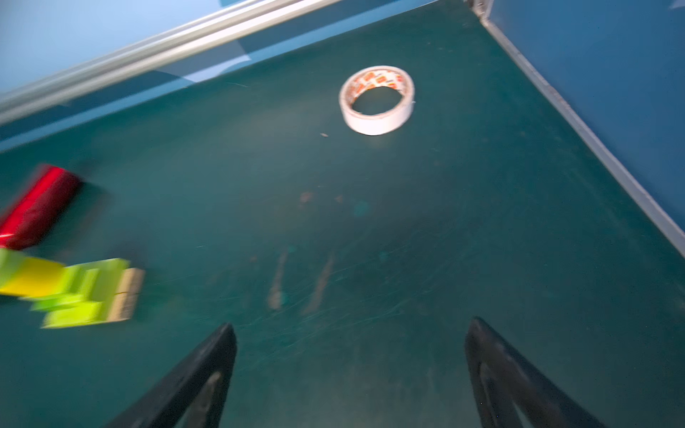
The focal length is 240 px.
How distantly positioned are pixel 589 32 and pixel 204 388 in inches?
16.23

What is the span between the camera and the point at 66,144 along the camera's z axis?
17.78 inches

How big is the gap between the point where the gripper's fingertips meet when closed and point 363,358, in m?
0.131

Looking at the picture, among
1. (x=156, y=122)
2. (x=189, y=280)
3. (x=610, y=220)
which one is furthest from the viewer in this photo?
(x=156, y=122)

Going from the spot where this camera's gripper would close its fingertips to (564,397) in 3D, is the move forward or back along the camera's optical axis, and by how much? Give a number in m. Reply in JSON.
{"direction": "back", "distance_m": 0.034}

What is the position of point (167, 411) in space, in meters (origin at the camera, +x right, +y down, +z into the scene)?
(-0.046, 0.052, 0.063)

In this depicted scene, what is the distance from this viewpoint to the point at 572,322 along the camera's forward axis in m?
0.181

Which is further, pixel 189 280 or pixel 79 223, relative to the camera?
pixel 79 223

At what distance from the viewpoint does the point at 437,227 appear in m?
0.234

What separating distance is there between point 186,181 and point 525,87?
1.476 ft

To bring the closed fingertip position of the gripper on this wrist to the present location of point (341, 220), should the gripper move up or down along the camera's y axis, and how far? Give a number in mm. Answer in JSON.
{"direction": "up", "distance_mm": 26}

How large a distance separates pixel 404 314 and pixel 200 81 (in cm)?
50.0

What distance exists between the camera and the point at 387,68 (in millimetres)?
314

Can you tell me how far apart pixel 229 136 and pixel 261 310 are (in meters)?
0.245

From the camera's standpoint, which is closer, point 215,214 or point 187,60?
point 215,214

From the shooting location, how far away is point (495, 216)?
22.7 cm

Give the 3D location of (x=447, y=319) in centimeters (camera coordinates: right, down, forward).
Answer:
(8.5, 9.5, 19.9)

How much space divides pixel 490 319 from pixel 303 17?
465 millimetres

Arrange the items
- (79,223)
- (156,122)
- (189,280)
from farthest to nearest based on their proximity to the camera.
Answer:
(156,122) > (79,223) > (189,280)

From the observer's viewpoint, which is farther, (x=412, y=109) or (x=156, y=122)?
(x=156, y=122)

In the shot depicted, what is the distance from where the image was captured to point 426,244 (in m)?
0.229

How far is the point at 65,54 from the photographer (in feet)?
1.291

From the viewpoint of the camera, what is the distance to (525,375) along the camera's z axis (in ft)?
0.219

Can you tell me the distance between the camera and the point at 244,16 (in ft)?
1.161

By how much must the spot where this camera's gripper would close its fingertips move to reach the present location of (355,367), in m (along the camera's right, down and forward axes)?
(0.010, 0.081, 0.104)

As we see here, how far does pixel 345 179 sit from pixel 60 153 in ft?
1.795

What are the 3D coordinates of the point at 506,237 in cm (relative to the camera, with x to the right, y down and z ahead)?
(14.5, 3.4, 21.7)
